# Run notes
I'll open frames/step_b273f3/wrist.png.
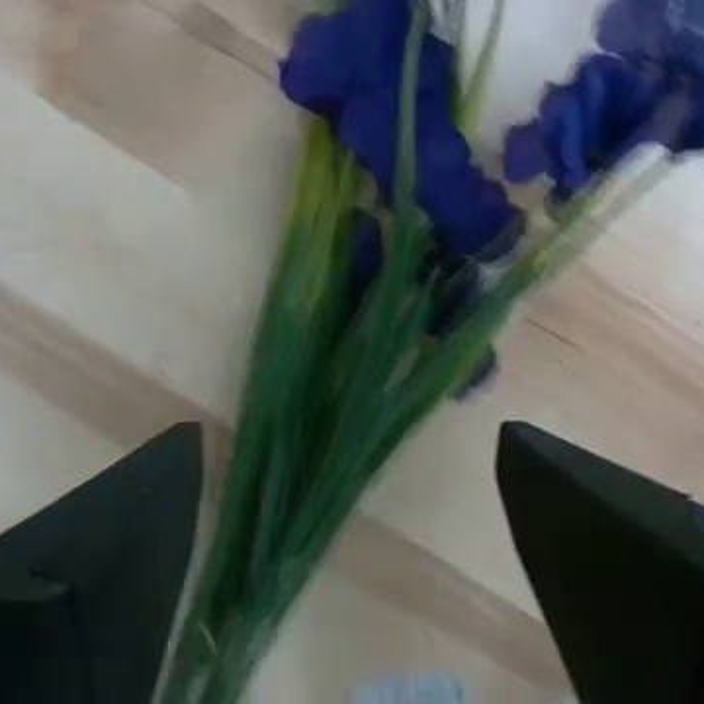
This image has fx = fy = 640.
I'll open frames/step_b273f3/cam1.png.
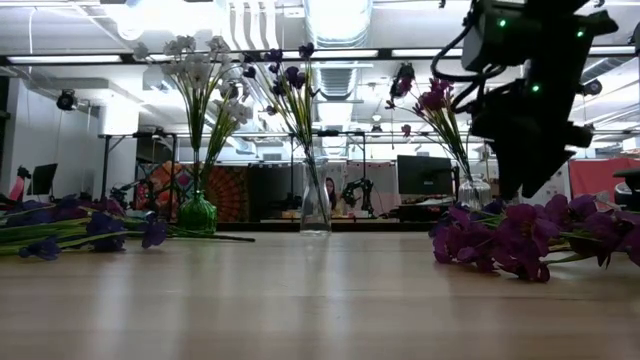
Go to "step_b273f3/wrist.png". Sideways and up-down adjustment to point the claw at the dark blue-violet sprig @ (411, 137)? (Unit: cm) 1.1 cm right / 4.9 cm up
